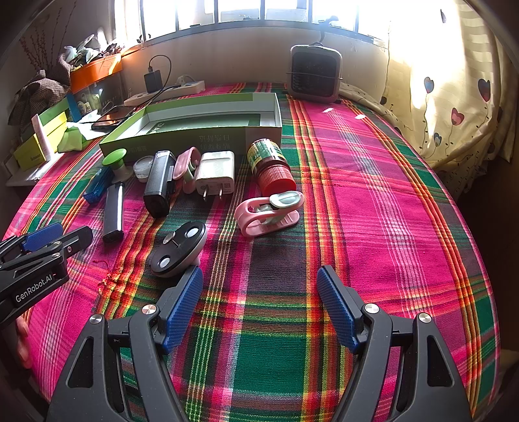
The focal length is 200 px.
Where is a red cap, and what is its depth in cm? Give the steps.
Location: (276, 179)
Edge pixels: (258, 183), (291, 175)
Span in the image = sqrt((291 - 258)^2 + (183 - 175)^2) = 34 px
Real span: about 2.6 cm
Distance from the camera = focal length * real span / span in the image = 200 * 2.6 / 34 = 15.3 cm
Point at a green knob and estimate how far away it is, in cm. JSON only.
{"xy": [114, 158], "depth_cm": 17.3}
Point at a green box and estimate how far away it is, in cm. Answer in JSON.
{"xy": [204, 117], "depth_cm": 29.5}
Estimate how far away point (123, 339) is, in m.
0.056
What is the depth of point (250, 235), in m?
0.140
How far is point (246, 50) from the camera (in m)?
0.440
